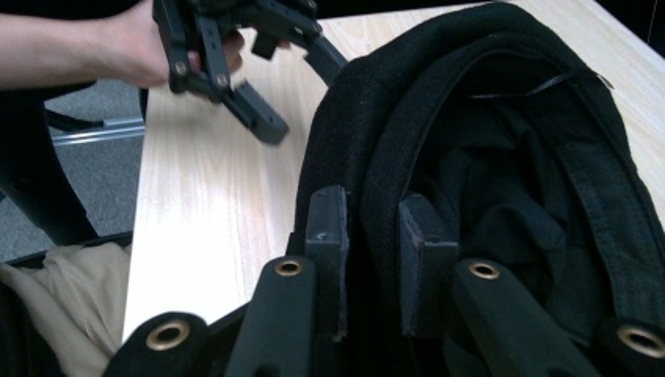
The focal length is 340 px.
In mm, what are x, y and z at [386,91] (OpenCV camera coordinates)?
(19, -34, 119)

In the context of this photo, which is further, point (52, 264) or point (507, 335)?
point (52, 264)

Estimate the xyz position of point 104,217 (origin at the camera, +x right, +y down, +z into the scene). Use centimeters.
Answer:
(-70.0, 9.0, 104.2)

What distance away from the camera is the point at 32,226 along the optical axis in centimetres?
101.3

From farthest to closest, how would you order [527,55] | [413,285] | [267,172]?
1. [267,172]
2. [527,55]
3. [413,285]

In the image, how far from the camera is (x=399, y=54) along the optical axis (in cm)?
12.8

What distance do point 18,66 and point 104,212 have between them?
913 millimetres

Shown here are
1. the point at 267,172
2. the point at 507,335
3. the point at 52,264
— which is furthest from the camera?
the point at 52,264

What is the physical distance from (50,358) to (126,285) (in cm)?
7.7

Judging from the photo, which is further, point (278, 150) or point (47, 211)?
point (47, 211)

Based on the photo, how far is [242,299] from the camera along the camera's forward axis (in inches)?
9.79

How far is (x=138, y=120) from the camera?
120.9cm

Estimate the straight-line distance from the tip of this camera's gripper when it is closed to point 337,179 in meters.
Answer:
0.012

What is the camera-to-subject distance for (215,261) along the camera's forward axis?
0.867 feet

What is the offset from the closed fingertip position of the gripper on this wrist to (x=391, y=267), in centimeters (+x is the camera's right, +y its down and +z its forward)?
(0.7, 1.4, -2.3)

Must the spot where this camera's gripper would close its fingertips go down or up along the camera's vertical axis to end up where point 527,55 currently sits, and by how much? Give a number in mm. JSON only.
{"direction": "up", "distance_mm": 73}

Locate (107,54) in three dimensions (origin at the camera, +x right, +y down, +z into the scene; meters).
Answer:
(-0.171, -0.102, 0.258)

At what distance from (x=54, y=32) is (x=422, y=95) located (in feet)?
0.994

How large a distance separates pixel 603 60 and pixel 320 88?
34.3cm

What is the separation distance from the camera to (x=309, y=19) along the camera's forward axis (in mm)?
247

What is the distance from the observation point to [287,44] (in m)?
0.258

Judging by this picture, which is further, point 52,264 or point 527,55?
point 52,264

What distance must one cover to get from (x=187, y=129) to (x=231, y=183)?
0.084 meters

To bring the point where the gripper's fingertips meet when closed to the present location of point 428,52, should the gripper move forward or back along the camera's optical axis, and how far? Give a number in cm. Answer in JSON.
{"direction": "forward", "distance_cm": 2.3}

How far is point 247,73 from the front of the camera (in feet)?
1.268

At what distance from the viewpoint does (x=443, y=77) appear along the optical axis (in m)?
0.112

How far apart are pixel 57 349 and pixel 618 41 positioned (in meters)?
0.690
